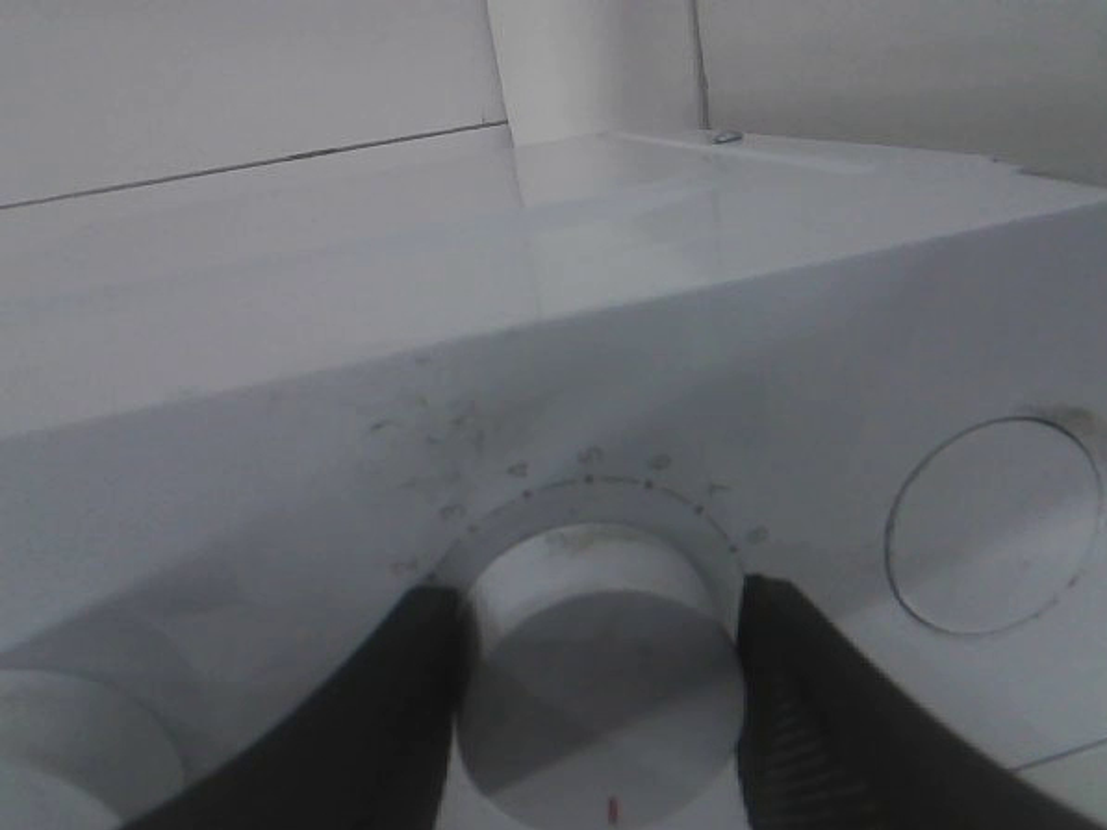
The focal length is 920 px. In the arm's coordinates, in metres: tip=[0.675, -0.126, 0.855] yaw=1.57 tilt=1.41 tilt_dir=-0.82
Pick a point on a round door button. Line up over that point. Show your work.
Round door button: pixel (992, 528)
Spot straight below the gripper: (594, 648)
Gap right in the picture ≈ -0.007 m, after correcting for the viewing angle (in raw pixels, the point is right of the landing spot)
Gap up in the picture ≈ -0.012 m, after correcting for the viewing angle (in raw pixels, the point is above the landing spot)
Picture right, in the arm's axes = (cos(yaw), sin(yaw)) = (cos(1.57), sin(1.57)) = (0.001, 1.000)
Picture up, in the arm's axes = (-sin(yaw), cos(yaw)) = (-1.000, 0.001)
Move = gap right × picture right + gap up × picture up = -0.007 × (0.001, 1.000) + (-0.012) × (-1.000, 0.001) = (0.012, -0.007) m
New position = tip + move = (0.675, -0.126) + (0.012, -0.007) = (0.687, -0.133) m
Length of the move = √(0.012² + (-0.007)²) = 0.014 m
Lined up already (within 0.02 m)? 0.014 < 0.02, so yes
